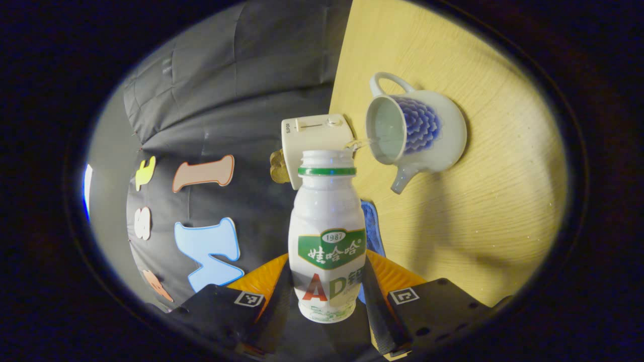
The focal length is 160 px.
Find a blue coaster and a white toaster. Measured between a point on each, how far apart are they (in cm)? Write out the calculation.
Blue coaster: pixel (371, 226), depth: about 33.2 cm
White toaster: pixel (314, 136), depth: about 34.7 cm
Offset across the image: about 25.7 cm
Depth offset = 34.7 - 33.2 = 1.5 cm
Straight-line distance = sqrt(offset across the image^2 + depth offset^2) = sqrt(25.7^2 + 1.5^2) = 25.7 cm
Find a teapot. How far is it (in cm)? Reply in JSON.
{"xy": [415, 130], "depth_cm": 9.4}
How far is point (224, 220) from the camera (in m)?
0.45
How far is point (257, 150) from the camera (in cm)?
59.3
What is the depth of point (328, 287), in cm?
9.1
